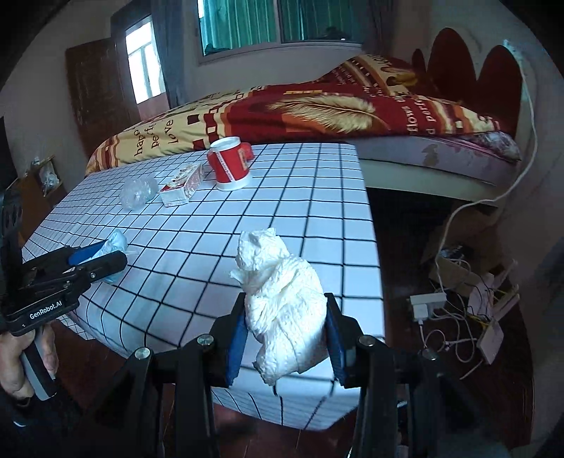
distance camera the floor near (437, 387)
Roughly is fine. Approx. 4cm.
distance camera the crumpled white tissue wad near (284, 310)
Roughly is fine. Approx. 9cm.
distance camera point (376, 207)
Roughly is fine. Approx. 97cm.
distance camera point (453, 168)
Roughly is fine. Approx. 51cm.
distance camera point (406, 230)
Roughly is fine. Approx. 86cm.
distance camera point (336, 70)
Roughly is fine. Approx. 124cm.
